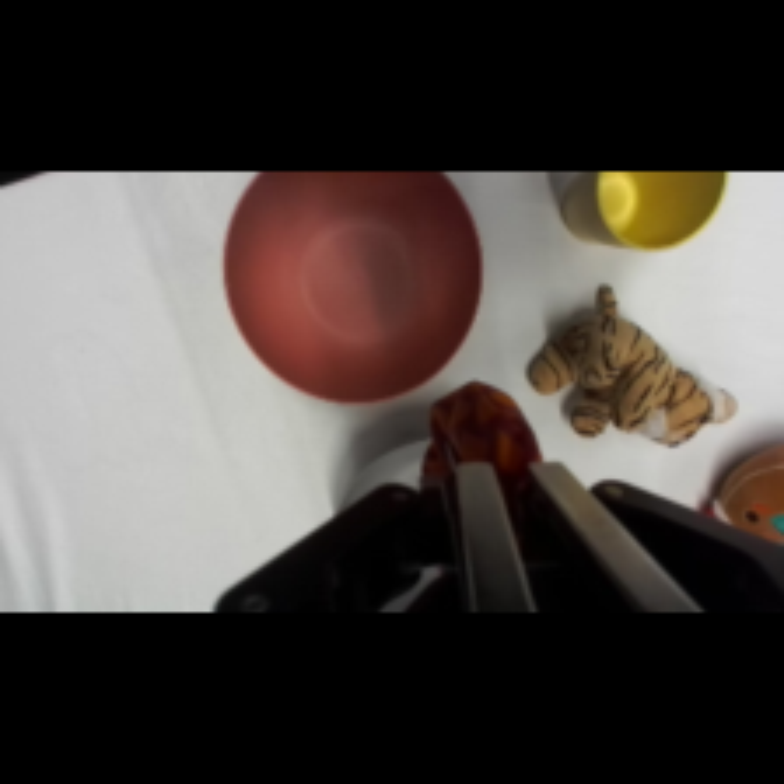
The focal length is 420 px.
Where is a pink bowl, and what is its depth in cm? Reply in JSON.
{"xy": [351, 281], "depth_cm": 34.1}
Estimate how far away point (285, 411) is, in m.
0.369
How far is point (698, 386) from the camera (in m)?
0.321
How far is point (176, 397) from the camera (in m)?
0.365
